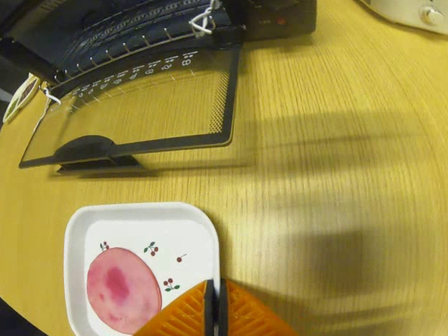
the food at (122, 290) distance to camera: 160 mm
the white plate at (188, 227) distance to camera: 169 mm
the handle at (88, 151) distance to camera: 177 mm
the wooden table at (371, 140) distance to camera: 154 mm
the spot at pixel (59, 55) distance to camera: 236 mm
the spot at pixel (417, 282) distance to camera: 108 mm
